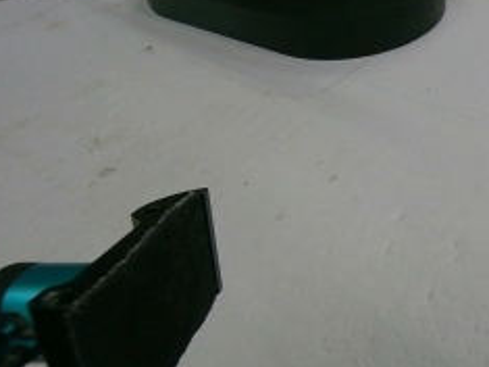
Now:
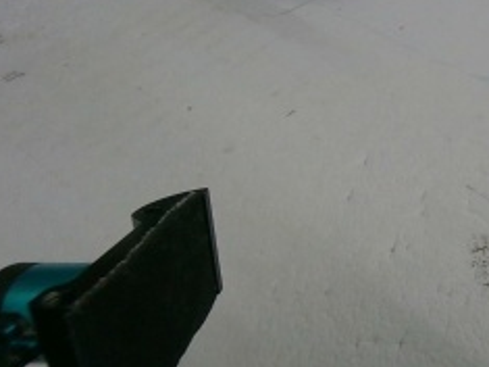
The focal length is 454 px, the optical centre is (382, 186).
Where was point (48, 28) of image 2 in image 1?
[132, 128]
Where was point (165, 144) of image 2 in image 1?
[227, 217]
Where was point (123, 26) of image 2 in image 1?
[190, 119]
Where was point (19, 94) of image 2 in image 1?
[111, 186]
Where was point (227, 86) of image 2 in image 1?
[277, 161]
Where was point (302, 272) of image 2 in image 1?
[348, 321]
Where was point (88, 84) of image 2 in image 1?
[163, 172]
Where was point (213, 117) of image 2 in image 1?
[266, 189]
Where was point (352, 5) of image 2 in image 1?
[383, 75]
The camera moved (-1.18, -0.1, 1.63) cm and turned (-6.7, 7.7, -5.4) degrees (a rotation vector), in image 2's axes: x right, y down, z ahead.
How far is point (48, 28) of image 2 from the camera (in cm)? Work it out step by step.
In image 1: (132, 128)
Lens distortion: small
Without the rotation = (132, 128) rotated by (6.7, -7.7, 5.4) degrees = (48, 36)
Shift in y = 36 - 28 = 8 px, too small to triangulate
Estimated depth ≈ 22.4 cm
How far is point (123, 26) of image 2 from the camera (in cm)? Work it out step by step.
In image 1: (190, 119)
Lens distortion: small
Without the rotation = (190, 119) rotated by (6.7, -7.7, 5.4) degrees = (117, 34)
Shift in y = 34 - 26 = 8 px, too small to triangulate
Estimated depth ≈ 23.0 cm
